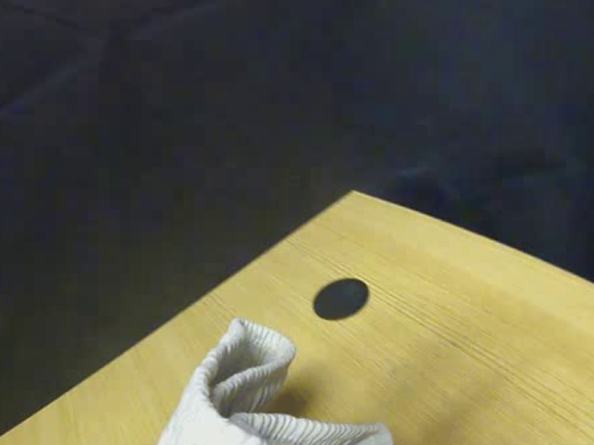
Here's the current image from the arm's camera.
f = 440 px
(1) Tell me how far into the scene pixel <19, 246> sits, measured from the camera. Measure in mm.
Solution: 349 mm
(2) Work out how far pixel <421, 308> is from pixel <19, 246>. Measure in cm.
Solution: 39.1 cm
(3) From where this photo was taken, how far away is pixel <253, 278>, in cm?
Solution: 50.6 cm
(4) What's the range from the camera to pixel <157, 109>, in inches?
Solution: 15.5 in
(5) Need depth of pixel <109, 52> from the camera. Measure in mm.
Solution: 355 mm
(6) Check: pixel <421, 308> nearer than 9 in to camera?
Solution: no
